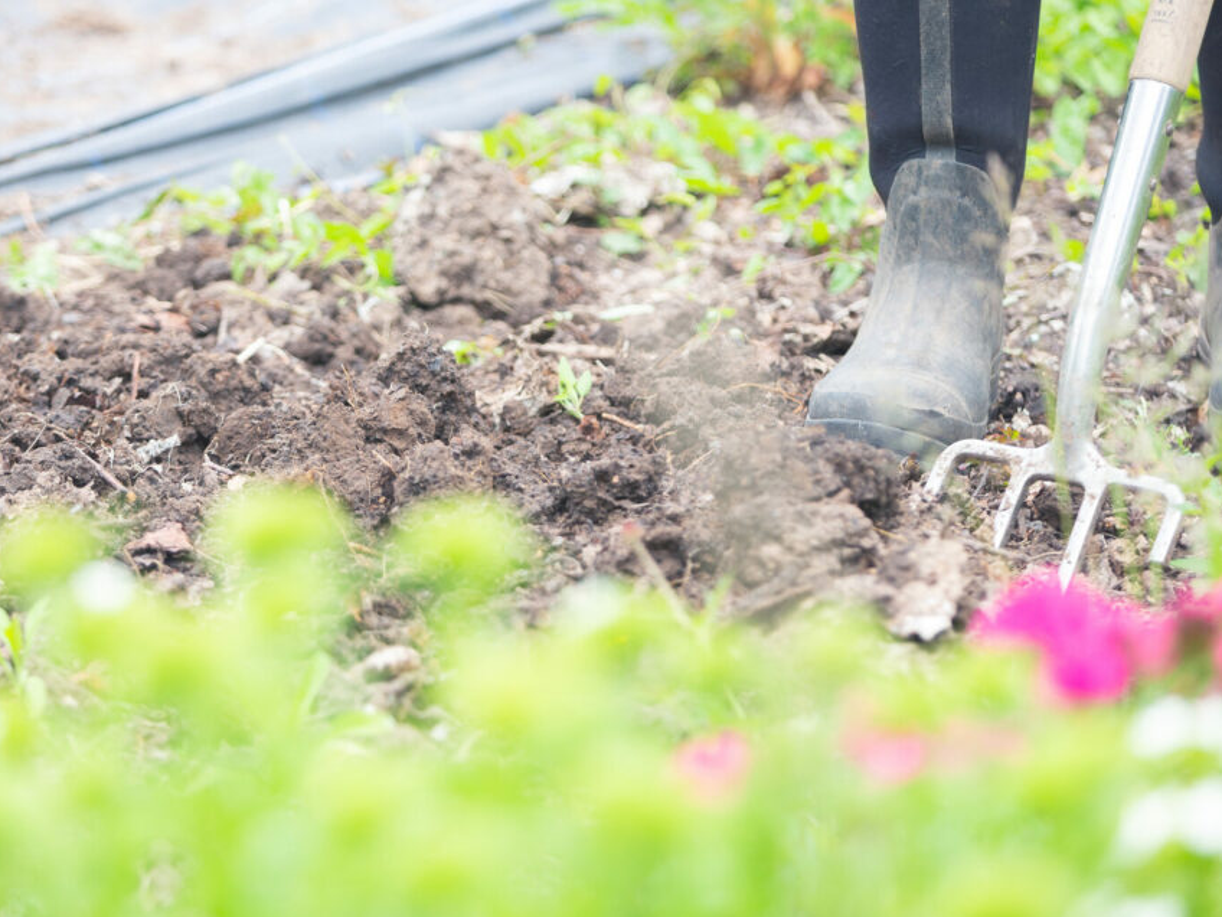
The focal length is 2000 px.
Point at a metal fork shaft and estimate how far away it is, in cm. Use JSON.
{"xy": [1111, 264], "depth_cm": 128.1}
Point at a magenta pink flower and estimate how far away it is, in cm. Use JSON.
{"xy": [1080, 636], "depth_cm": 94.5}
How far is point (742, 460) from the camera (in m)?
1.23
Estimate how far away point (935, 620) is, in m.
1.12
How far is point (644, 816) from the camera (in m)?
0.83
